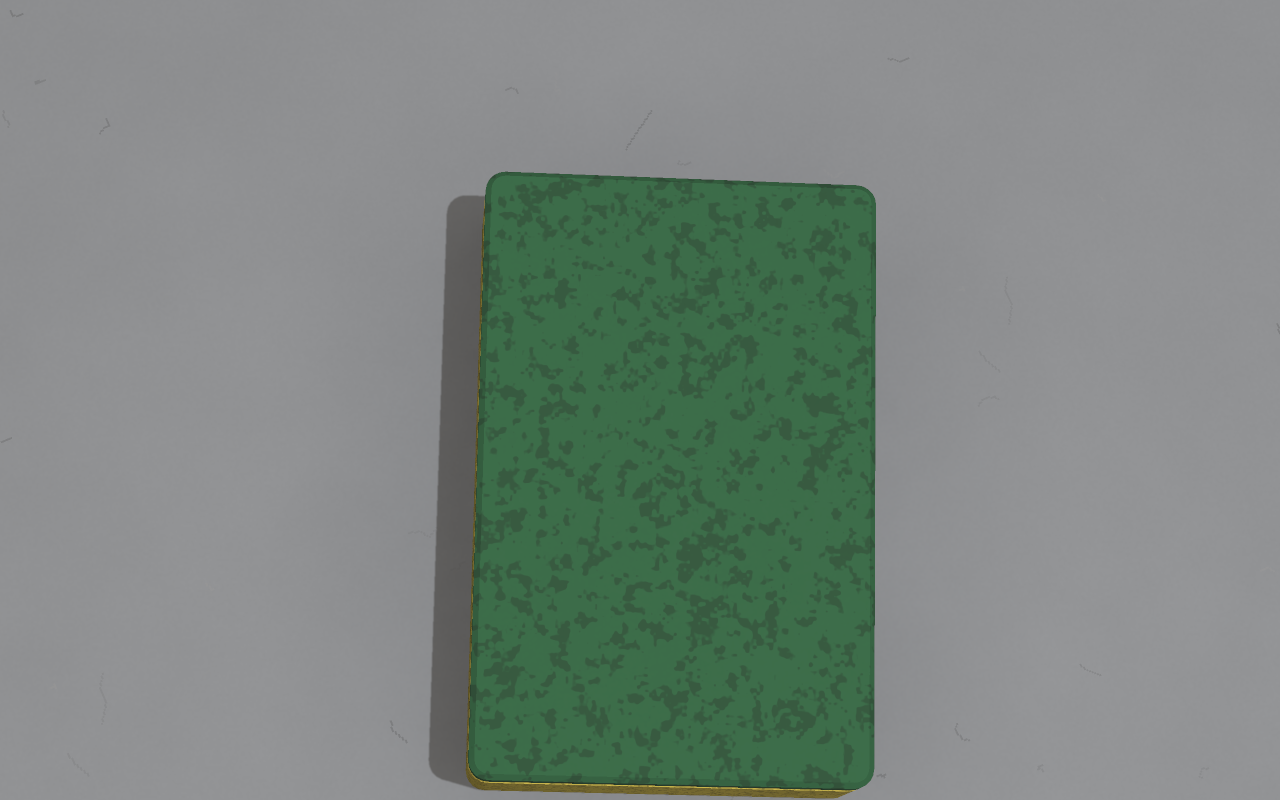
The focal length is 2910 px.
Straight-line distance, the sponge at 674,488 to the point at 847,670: 4.3 centimetres.
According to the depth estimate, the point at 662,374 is 51.1 centimetres from the camera.
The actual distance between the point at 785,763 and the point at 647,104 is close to 13.2 centimetres.
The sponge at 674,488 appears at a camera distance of 50.7 centimetres.
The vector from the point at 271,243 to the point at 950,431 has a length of 13.1 centimetres.
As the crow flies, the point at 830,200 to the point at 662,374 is 4.4 centimetres.
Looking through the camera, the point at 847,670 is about 50.3 centimetres away.
